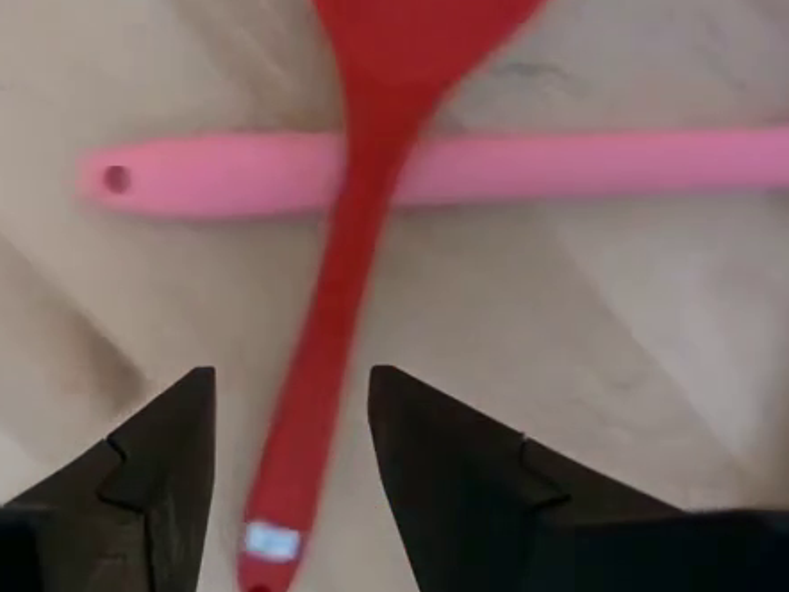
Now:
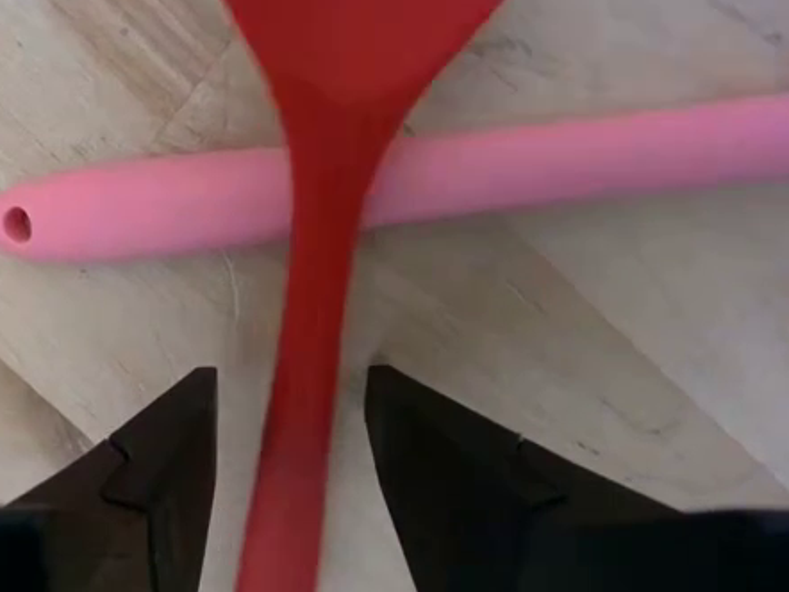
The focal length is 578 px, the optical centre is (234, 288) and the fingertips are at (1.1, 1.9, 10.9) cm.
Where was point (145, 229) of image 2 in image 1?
[232, 192]
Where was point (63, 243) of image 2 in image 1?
[154, 200]
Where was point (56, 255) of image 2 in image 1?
[146, 210]
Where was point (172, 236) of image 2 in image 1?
[253, 200]
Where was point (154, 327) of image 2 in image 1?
[216, 284]
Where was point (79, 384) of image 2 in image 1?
[143, 330]
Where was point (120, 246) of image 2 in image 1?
[208, 206]
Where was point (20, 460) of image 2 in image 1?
[74, 399]
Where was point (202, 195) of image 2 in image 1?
[276, 168]
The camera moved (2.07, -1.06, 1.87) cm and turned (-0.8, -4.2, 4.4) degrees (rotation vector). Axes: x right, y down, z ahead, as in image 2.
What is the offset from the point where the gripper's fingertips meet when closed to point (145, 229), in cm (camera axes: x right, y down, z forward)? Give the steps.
In image 1: (232, 192)
Lens distortion: small
Without the rotation = (232, 192) rotated by (0.8, 4.2, -4.4) degrees = (267, 182)
Shift in x = 267 - 145 = 122 px
Pixels from centre = 267 - 234 = 33 px
Depth = (focal length * move right - pixels from centre * move ahead) / shift = (578 * 2.07 - 33 * 1.87) / 122 = (1196.46 - 61.71) / 122 = 1134.75 / 122 = 9.3 cm
Right of the camera = (x - centre x) * depth / focal length = (145 - 234) * 9.3 / 578 = -1.4 cm
Down from the camera = (y - centre y) * depth / focal length = (229 - 288) * 9.3 / 578 = -0.9 cm
From the fingertips = (right, down, depth) - fingertips = (-1.4, -0.9, 9.3) - (1.1, 1.9, 10.9) = (-2.5, -2.8, -1.6) cm
Would the fingertips close on that exact spot? no
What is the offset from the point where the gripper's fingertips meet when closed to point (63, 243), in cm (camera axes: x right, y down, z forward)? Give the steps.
In image 1: (154, 200)
Lens distortion: small
Without the rotation = (154, 200) rotated by (0.8, 4.2, -4.4) degrees = (190, 197)
Shift in x = 190 - 63 = 127 px
Pixels from centre = 190 - 234 = -44 px
Depth = (focal length * move right - pixels from centre * move ahead) / shift = (578 * 2.07 - (-44) * 1.87) / 127 = (1196.46 - (-82.28)) / 127 = 1278.74 / 127 = 10.1 cm
Right of the camera = (x - centre x) * depth / focal length = (63 - 234) * 10.1 / 578 = -3.0 cm
Down from the camera = (y - centre y) * depth / focal length = (243 - 288) * 10.1 / 578 = -0.8 cm
From the fingertips = (right, down, depth) - fingertips = (-3.0, -0.8, 10.1) - (1.1, 1.9, 10.9) = (-4.1, -2.7, -0.8) cm
Would the fingertips close on that exact spot? no
